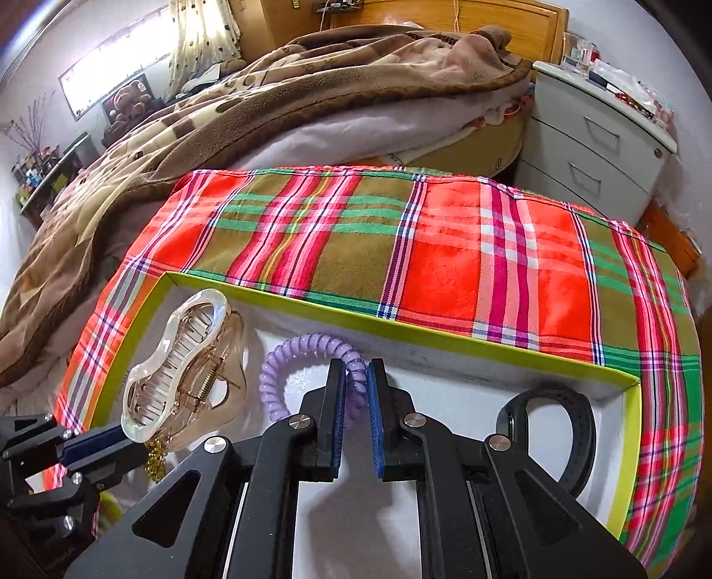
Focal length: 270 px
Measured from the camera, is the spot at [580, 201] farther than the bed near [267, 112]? Yes
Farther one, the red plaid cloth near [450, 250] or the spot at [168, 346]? The red plaid cloth near [450, 250]
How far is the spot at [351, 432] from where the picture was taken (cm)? 11.4 cm
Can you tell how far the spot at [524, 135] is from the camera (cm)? 53.5 cm
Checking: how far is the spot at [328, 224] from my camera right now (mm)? 179 mm
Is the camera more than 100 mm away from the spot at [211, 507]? No
